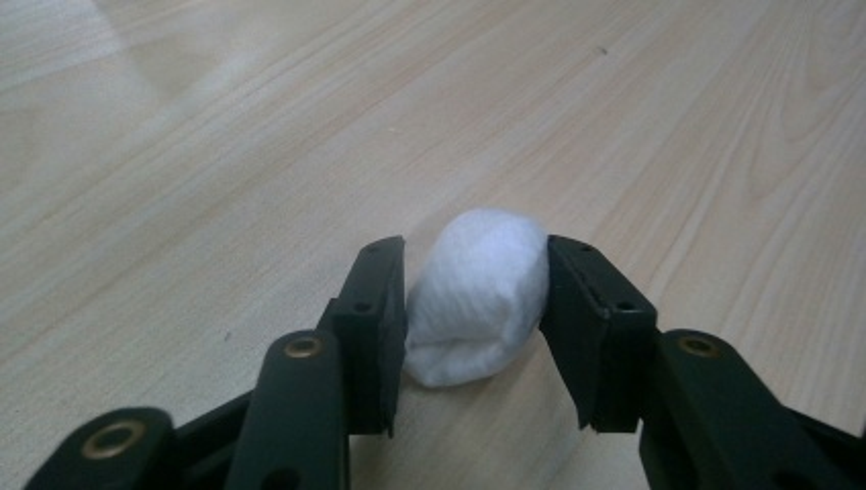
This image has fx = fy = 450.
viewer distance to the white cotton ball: 8.8 centimetres
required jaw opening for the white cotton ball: 2.8 centimetres
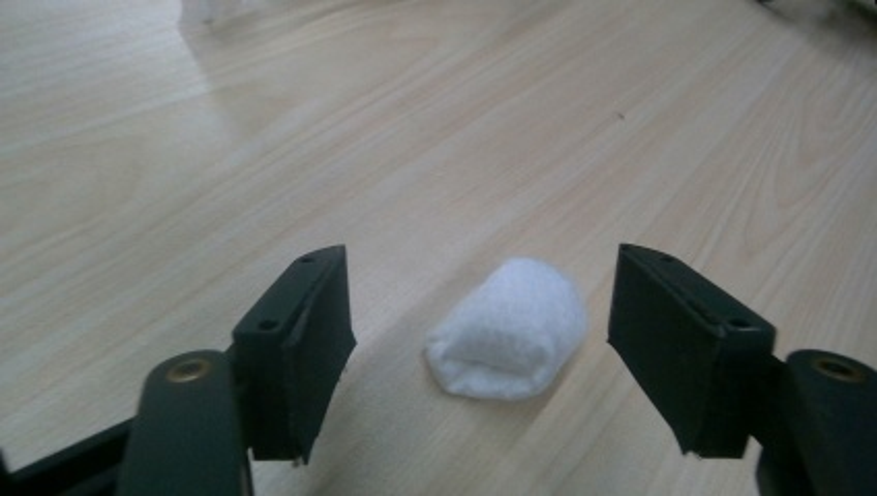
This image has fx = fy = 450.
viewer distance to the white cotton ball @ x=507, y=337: 12.6 centimetres
